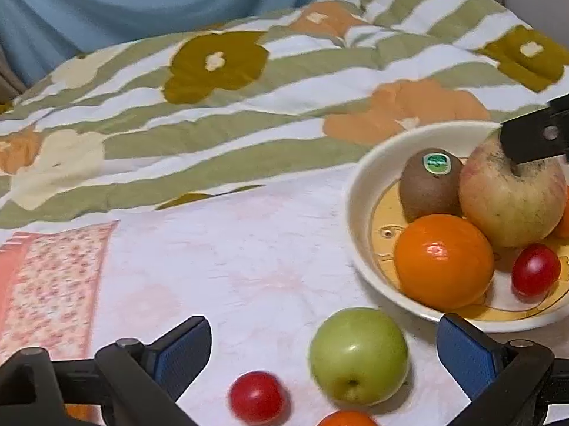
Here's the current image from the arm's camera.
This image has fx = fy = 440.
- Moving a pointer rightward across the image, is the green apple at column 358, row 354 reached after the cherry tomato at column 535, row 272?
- no
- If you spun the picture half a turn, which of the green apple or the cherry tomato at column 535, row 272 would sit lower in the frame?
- the cherry tomato
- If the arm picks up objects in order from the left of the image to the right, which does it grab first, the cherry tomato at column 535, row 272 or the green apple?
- the green apple
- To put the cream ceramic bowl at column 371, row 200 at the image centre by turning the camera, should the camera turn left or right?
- right
